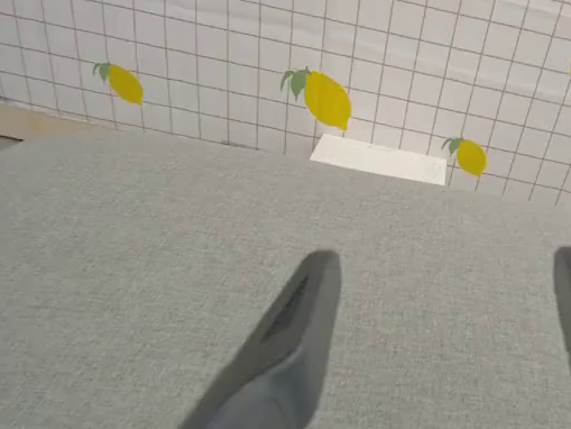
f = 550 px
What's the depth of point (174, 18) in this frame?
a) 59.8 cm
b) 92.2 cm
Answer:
b
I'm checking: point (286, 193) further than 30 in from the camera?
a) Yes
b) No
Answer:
b
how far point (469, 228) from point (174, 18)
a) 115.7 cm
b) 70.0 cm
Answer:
b
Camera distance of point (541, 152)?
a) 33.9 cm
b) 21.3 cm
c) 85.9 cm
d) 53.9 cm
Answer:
c
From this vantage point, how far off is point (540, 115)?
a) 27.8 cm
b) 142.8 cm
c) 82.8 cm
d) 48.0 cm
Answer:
c
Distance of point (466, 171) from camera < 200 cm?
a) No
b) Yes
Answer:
b
